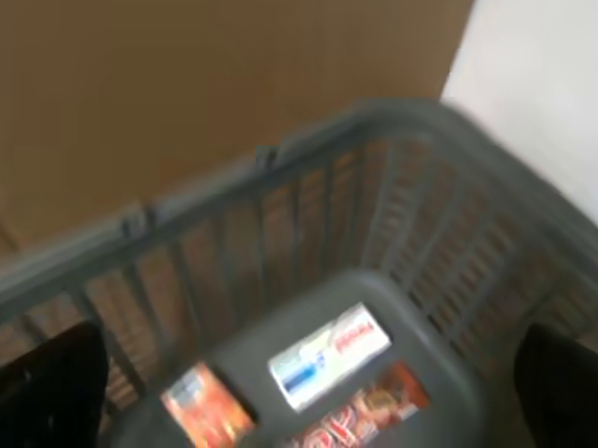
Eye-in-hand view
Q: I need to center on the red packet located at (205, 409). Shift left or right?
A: Left
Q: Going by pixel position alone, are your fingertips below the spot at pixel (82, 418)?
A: No
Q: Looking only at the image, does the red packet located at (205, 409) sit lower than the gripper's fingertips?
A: Yes
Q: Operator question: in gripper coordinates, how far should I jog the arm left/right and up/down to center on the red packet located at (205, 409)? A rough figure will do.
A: Left by 10 cm, down by 33 cm
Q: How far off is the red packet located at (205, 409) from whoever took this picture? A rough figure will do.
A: ~46 cm
